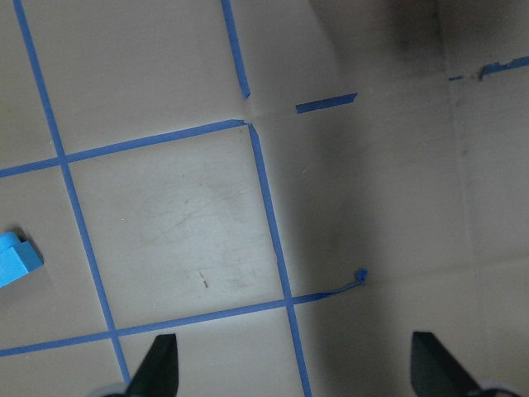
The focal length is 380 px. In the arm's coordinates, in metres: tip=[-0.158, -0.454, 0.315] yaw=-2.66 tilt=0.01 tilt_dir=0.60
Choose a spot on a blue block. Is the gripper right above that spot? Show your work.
Blue block: pixel (19, 258)
Where the gripper would land: (281, 216)
Error right in the picture ≈ -0.319 m
Error up in the picture ≈ -0.040 m
Picture right, in the arm's axes = (cos(yaw), sin(yaw)) = (cos(-2.66), sin(-2.66)) = (-0.886, -0.463)
Picture up, in the arm's axes = (-sin(yaw), cos(yaw)) = (0.463, -0.886)
Move = error right × picture right + error up × picture up = -0.319 × (-0.886, -0.463) + (-0.040) × (0.463, -0.886) = (0.264, 0.183) m
New position = tip + move = (-0.158, -0.454) + (0.264, 0.183) = (0.106, -0.271) m
Length of the move = √(0.264² + 0.183²) = 0.321 m
Lined up (within 0.02 m)? 0.321 ≥ 0.02, so no
